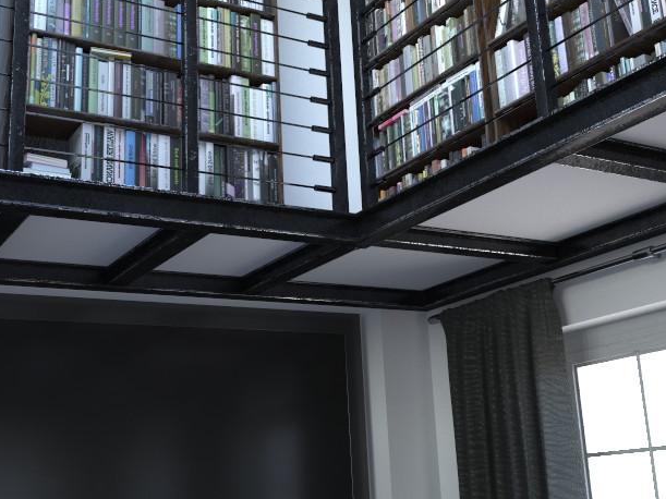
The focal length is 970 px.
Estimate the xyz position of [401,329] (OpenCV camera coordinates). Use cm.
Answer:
(30, 35, 428)

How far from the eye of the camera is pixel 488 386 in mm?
3815

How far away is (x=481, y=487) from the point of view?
3.79 meters

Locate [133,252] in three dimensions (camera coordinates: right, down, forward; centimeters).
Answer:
(-68, 1, 336)

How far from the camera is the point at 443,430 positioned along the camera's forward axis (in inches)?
165

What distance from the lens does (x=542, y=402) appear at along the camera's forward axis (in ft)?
11.5

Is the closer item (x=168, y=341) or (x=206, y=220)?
(x=206, y=220)

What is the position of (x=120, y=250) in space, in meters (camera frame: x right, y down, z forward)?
(-0.73, 0.00, 3.37)

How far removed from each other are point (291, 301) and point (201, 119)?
828mm

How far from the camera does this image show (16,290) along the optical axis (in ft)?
11.6

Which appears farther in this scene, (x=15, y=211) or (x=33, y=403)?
(x=33, y=403)

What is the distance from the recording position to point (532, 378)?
11.8ft

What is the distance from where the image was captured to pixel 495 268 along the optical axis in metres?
3.90

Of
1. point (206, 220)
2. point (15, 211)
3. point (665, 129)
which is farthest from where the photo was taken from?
point (206, 220)

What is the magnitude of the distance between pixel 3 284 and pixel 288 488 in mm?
1380

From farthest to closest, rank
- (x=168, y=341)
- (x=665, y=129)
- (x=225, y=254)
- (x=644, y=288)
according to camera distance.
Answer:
(x=168, y=341), (x=225, y=254), (x=644, y=288), (x=665, y=129)

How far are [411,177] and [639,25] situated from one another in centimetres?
132

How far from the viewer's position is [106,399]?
367 centimetres

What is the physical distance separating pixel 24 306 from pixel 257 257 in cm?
87

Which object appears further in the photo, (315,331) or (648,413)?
(315,331)

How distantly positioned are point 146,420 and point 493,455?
134cm

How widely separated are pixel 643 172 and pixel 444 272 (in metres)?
1.45

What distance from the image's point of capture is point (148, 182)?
355cm
